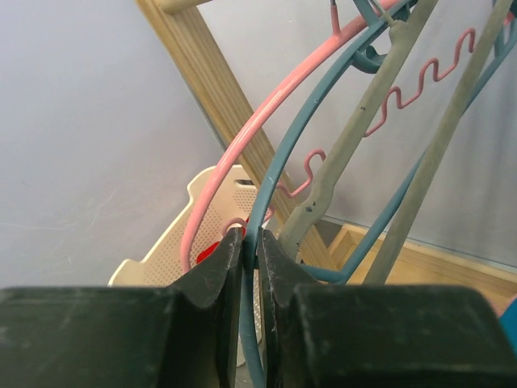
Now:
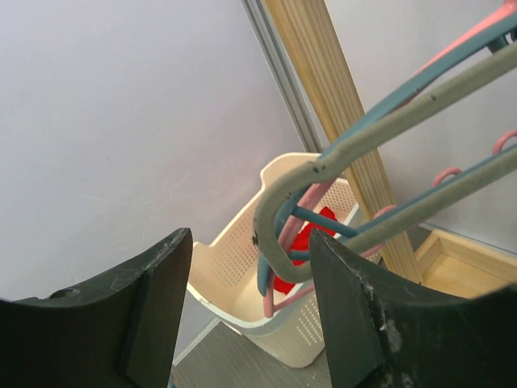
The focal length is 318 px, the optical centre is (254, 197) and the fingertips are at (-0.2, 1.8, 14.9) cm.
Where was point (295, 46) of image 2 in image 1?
[189, 72]
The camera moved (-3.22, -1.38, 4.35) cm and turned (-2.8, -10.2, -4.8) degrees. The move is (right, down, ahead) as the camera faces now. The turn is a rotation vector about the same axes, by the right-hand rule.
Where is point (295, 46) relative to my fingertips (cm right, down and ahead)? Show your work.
Match in image 1: (189, 72)
Lens distortion: small
With the camera's turn undone = (189, 72) rotated by (2.8, 10.2, 4.8) degrees = (257, 53)
Disparity in x = 257 - 295 = -38 px
Pixels from centre = 257 - 254 = 3 px
Depth = (focal length * move right - pixels from centre * move ahead) / disparity = (318 * (-3.22) - 3 * 4.35) / (-38) = (-1023.96 - 13.05) / (-38) = -1037.01 / (-38) = 27.3 cm
Right of the camera = (x - centre x) * depth / focal length = (295 - 254) * 27.3 / 318 = 3.5 cm
Down from the camera = (y - centre y) * depth / focal length = (46 - 197) * 27.3 / 318 = -13.0 cm
Offset = (right, down, depth) - fingertips = (3.5, -13.0, 27.3) - (-0.2, 1.8, 14.9) = (3.7, -14.8, 12.4) cm
If I closed now, would that point be between the fingertips? no
